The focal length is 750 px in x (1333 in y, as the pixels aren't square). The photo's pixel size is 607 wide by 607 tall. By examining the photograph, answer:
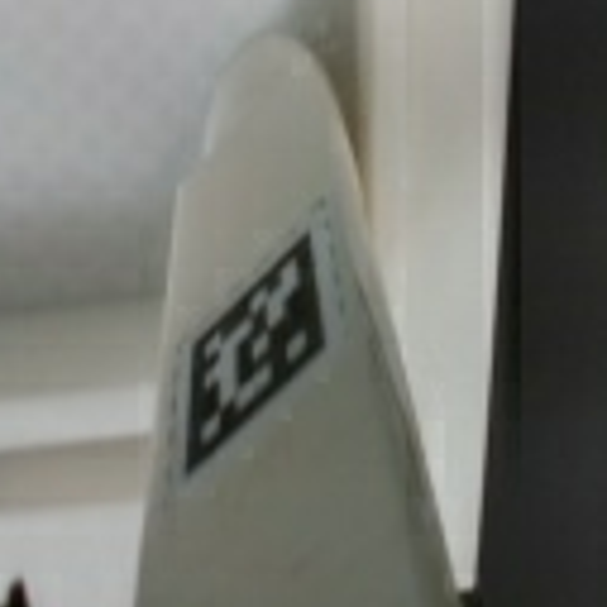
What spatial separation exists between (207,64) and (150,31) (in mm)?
13

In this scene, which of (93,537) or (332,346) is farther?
(93,537)

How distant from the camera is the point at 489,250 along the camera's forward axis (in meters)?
0.162

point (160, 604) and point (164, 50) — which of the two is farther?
point (164, 50)

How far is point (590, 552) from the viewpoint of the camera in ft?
0.714

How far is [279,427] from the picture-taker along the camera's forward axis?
0.090 metres

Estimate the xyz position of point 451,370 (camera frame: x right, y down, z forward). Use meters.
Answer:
(0.033, 0.008, 0.168)

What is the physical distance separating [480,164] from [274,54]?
46mm

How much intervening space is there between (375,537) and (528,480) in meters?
0.148

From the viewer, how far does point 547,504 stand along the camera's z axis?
0.696ft

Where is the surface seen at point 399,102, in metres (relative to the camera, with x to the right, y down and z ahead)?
(0.019, -0.023, 0.152)

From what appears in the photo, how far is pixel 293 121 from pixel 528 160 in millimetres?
72

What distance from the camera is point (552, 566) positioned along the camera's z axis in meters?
0.218

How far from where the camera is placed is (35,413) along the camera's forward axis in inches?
6.27

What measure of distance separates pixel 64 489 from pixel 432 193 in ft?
0.292

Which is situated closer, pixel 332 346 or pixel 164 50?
pixel 332 346

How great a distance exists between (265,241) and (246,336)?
0.051 ft

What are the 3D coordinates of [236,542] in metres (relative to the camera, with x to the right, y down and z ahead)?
(-0.007, 0.015, 0.082)

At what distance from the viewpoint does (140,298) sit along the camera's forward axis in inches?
7.25

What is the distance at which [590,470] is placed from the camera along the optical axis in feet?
0.692

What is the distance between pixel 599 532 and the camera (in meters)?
0.216

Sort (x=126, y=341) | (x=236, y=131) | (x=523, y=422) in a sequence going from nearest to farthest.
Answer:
(x=236, y=131)
(x=126, y=341)
(x=523, y=422)

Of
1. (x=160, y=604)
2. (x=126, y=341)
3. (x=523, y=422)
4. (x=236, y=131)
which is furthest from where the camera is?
(x=523, y=422)
